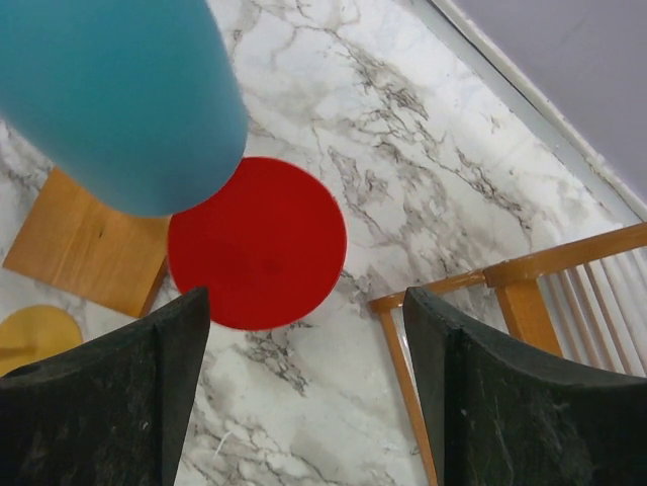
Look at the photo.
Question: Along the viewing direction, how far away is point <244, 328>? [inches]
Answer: Around 7.1 in

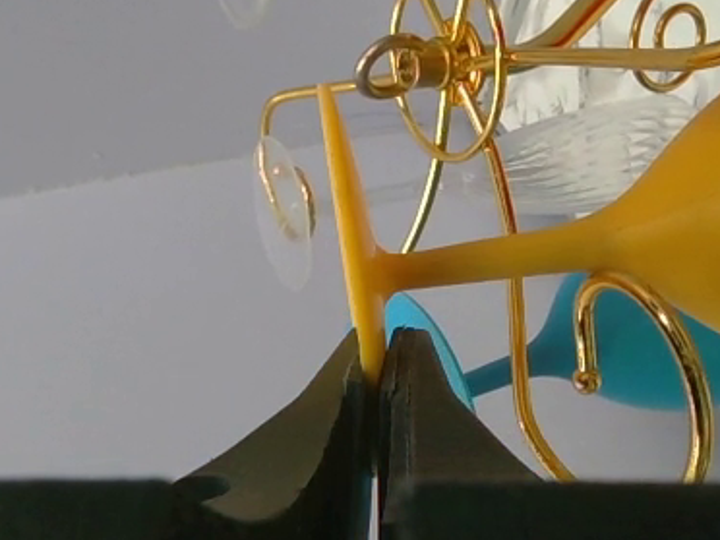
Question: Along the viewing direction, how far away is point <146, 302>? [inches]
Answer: Around 23.0 in

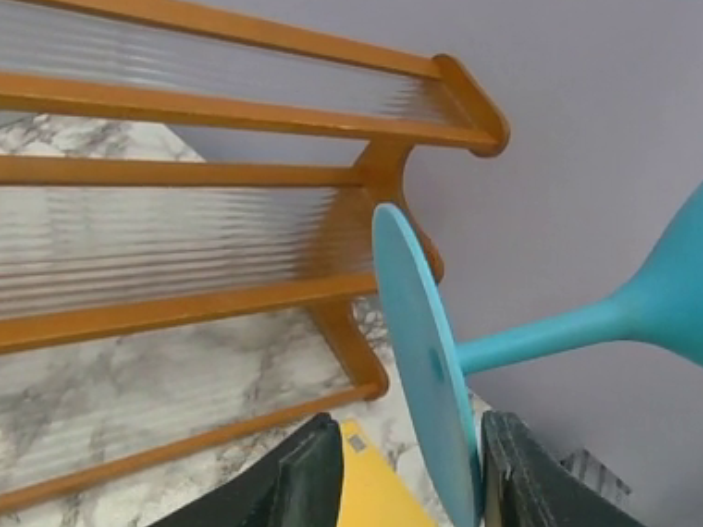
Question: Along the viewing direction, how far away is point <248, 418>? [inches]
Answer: Around 26.2 in

